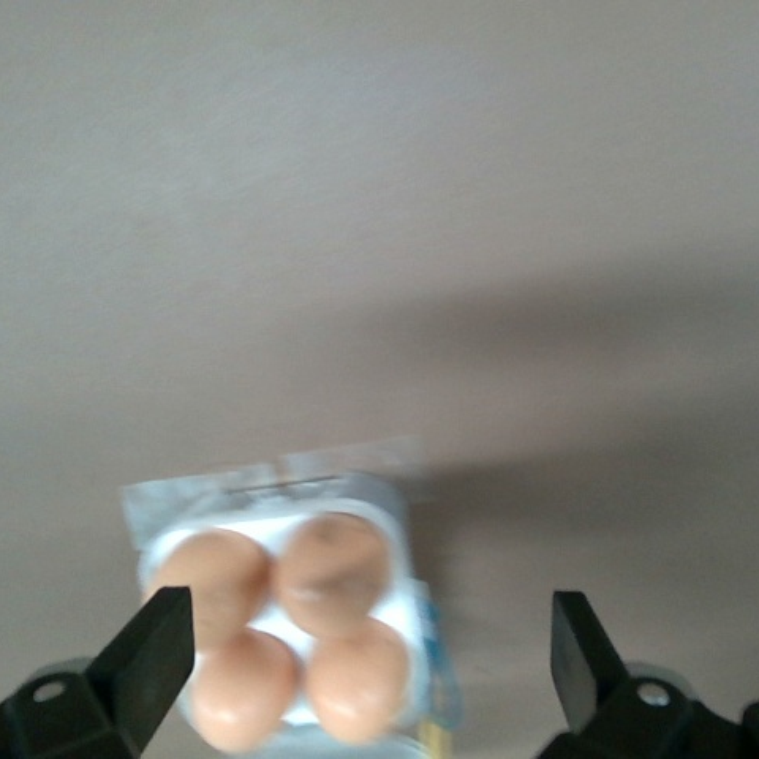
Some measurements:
In which lateral direction, left or right, does the box at [288, 625] sit relative to the gripper?
left
Which direction, up or down in its own view, must the hand go to point right at the box at [288, 625]?
down
How far from the camera would you say the box at [288, 625] is, in centimetres?
23.0
